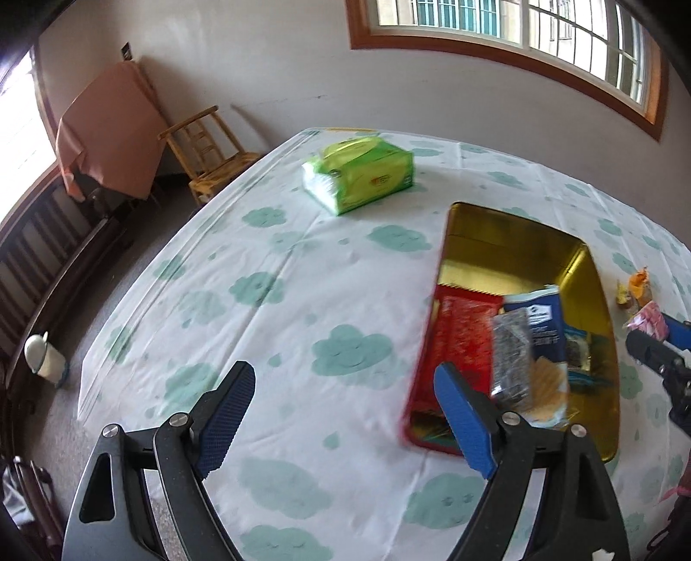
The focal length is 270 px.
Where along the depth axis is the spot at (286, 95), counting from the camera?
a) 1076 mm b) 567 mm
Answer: a)
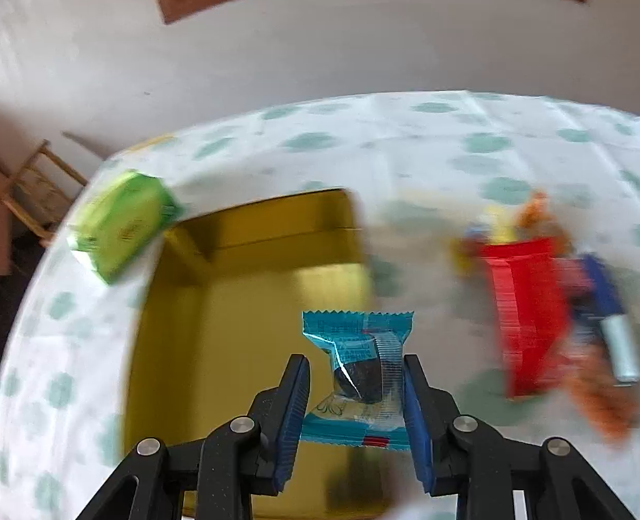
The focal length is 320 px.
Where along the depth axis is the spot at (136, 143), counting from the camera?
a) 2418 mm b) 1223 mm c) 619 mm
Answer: b)
